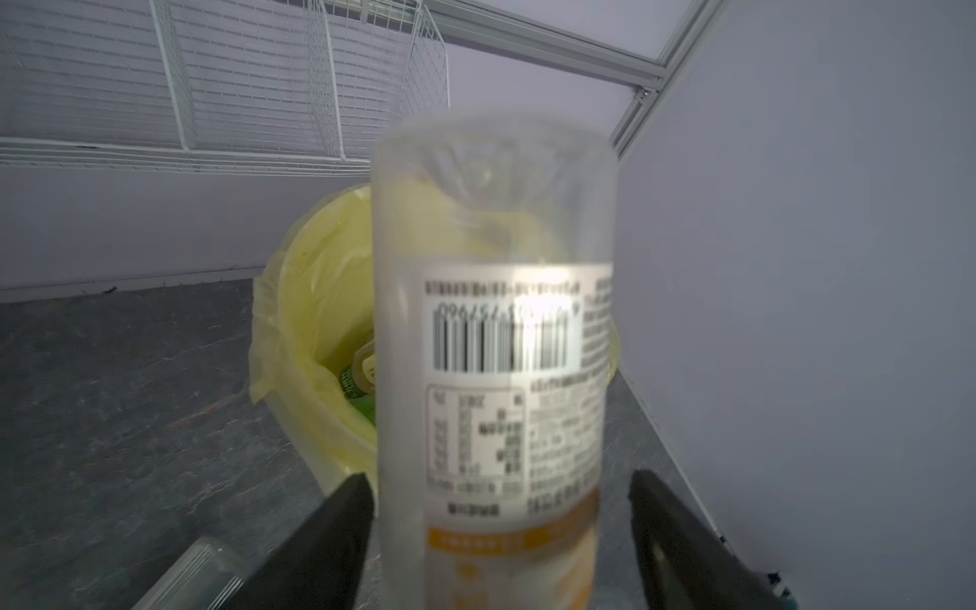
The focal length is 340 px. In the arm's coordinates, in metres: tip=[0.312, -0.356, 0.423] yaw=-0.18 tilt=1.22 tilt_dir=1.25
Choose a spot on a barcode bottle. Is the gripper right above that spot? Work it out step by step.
Barcode bottle: at (496, 343)
Spot straight below the gripper: (491, 499)
Error right in the picture ≈ -0.016 m
Error up in the picture ≈ 0.014 m
Picture right, in the arm's axes = (cos(yaw), sin(yaw)) = (cos(-0.18), sin(-0.18)) = (0.984, -0.179)
Picture up, in the arm's axes = (-sin(yaw), cos(yaw)) = (0.179, 0.984)
Move = error right × picture right + error up × picture up = -0.016 × (0.984, -0.179) + 0.014 × (0.179, 0.984) = (-0.013, 0.017) m
Target = tip + move = (0.312, -0.356) + (-0.013, 0.017) = (0.299, -0.339) m
Length of the move = √((-0.013)² + 0.017²) = 0.021 m
Lined up (within 0.02 m)? 0.021 ≥ 0.02, so no
